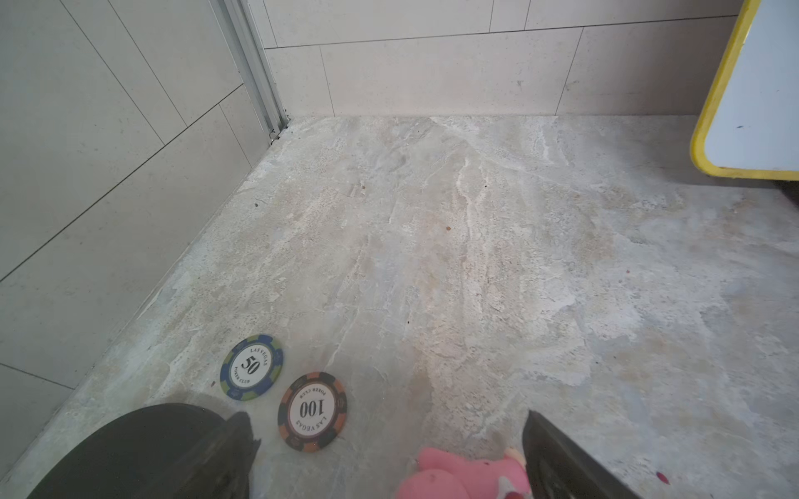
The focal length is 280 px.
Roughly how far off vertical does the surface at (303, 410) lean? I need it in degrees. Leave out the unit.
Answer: 89
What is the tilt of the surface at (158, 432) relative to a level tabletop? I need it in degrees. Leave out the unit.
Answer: 11
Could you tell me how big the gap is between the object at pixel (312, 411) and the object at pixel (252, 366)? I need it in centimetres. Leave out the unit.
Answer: 1.4
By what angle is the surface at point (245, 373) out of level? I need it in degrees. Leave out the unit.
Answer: 1
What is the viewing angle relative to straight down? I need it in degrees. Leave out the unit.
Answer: 42
